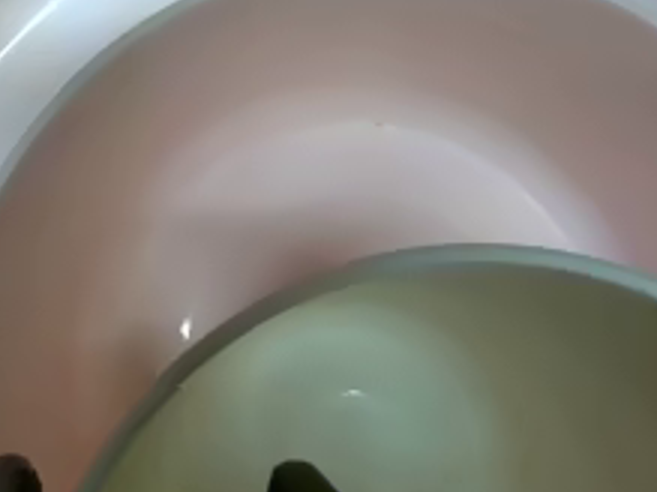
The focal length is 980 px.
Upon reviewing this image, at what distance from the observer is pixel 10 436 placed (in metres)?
0.150

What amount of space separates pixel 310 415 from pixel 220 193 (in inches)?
1.77

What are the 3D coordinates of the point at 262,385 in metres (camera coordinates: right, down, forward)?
(-0.010, 0.019, 0.136)

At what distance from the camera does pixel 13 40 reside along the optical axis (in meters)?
0.156

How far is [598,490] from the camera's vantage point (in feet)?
0.390

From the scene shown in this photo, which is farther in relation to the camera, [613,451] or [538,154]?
[538,154]

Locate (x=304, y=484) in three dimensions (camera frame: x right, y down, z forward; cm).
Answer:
(-0.3, 2.1, 8.8)

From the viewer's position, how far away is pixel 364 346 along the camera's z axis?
133 millimetres

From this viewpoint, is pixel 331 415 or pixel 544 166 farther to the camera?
pixel 544 166

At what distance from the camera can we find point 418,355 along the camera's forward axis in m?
0.130

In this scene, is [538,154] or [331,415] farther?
[538,154]

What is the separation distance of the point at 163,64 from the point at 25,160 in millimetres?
28

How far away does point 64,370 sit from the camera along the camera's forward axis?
0.515 ft

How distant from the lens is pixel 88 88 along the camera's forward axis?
150 mm

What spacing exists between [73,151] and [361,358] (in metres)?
0.056

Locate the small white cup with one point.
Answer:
(514, 490)

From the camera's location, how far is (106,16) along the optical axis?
0.158 m

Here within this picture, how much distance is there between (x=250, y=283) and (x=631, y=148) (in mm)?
62
